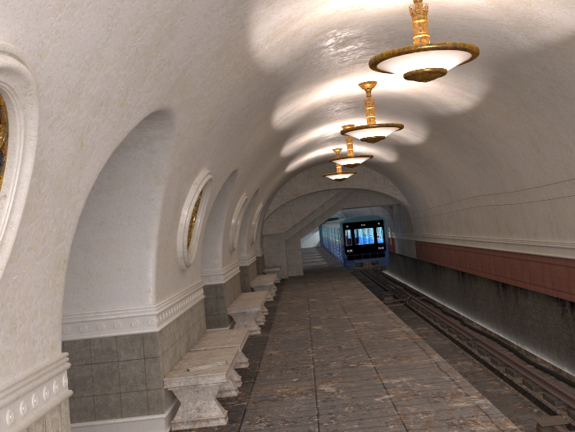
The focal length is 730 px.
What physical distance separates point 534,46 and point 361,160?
8.17 m

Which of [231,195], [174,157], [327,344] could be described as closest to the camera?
[174,157]

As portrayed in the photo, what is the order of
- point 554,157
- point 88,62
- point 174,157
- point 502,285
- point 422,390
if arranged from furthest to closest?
point 502,285 → point 554,157 → point 422,390 → point 174,157 → point 88,62

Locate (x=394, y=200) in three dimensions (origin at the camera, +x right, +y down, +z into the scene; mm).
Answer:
(4167, -605, 28108)

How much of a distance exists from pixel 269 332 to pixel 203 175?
5.49 m

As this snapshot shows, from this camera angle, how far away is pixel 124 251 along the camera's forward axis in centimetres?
714

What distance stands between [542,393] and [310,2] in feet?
24.8

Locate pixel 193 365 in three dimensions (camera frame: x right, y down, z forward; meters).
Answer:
(-0.98, 1.56, 7.81)

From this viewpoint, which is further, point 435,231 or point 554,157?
point 435,231

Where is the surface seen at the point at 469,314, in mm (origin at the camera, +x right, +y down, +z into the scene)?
(4806, 2595, 18997)

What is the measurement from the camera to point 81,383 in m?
7.16

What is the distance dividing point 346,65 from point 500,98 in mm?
2373

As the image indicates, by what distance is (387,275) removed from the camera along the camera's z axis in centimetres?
3687

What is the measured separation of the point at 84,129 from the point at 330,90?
24.7ft

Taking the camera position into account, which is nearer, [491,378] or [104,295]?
[104,295]

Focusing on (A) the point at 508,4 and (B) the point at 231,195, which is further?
(B) the point at 231,195

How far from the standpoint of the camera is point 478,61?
9.18 meters

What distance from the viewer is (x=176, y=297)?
8.24m

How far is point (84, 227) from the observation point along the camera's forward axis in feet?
23.2

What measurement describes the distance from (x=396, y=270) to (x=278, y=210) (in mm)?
9296

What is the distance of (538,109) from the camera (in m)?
9.58

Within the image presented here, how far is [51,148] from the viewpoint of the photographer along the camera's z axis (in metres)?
3.76

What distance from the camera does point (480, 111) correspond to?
11.4 metres
